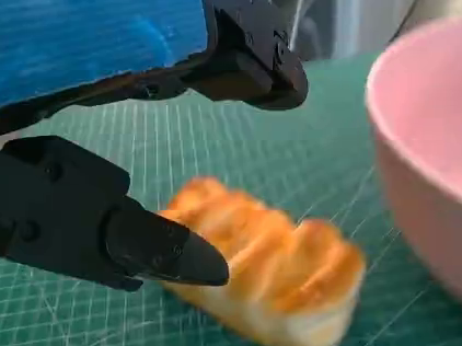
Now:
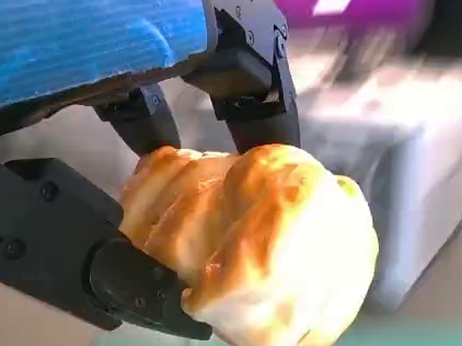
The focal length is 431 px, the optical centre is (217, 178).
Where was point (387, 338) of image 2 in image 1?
[349, 58]
